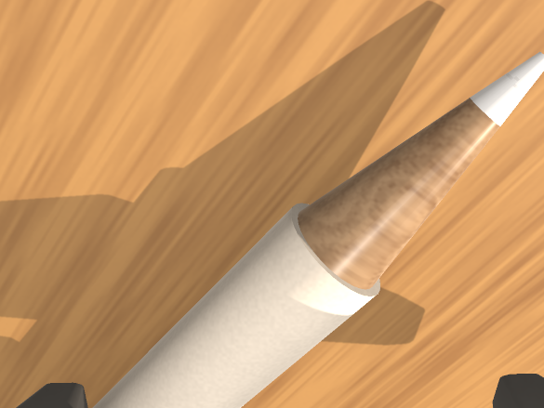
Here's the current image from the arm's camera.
Please estimate how far the marker @ column 308, row 272 lies from the point at column 135, row 309. Measure in millimetres. Digits only.

39

What distance is the point at column 504, row 185 from the camera at? Measure in millimetres. Digits only.

100

Compute the depth of the marker @ column 308, row 272 in camera coordinates. Measure in millimetres. Digits only.

84

What's the depth to the point at column 37, row 129? Measure in millimetres. Digits only.

84

